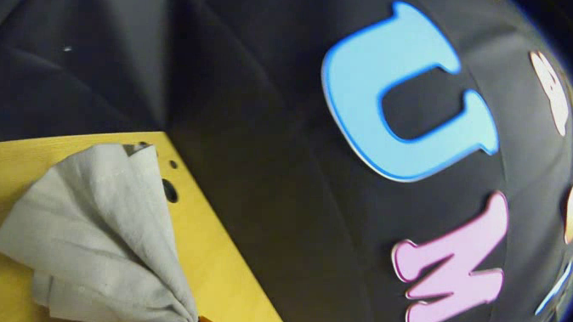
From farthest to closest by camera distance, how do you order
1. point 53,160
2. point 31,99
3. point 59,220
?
point 31,99 → point 53,160 → point 59,220

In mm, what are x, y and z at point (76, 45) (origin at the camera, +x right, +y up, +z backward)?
(-350, 270, -351)

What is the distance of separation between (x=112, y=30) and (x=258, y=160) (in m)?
0.384

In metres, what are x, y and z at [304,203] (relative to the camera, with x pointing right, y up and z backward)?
(0.035, -0.085, -0.490)

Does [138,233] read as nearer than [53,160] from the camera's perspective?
Yes

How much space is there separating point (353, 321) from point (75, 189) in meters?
0.655

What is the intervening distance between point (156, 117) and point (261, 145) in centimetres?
26.0

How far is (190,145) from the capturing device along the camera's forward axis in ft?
1.706

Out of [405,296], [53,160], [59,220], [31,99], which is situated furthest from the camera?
[405,296]

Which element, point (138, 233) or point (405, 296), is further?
point (405, 296)

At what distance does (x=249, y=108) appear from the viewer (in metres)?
0.457

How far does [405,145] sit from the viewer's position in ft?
1.343

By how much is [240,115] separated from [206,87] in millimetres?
86

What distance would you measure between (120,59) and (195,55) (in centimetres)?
14.9

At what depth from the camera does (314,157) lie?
0.461 metres

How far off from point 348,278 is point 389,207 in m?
0.189

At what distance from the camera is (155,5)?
1.253 feet

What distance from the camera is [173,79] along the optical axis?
0.486 meters

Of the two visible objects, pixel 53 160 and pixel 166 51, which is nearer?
pixel 53 160

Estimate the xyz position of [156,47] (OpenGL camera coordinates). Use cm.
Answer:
(-22.1, 26.0, -44.0)

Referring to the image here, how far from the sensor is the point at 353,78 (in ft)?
1.305

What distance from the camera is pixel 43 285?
74 millimetres

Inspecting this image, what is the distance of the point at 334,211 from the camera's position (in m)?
0.480
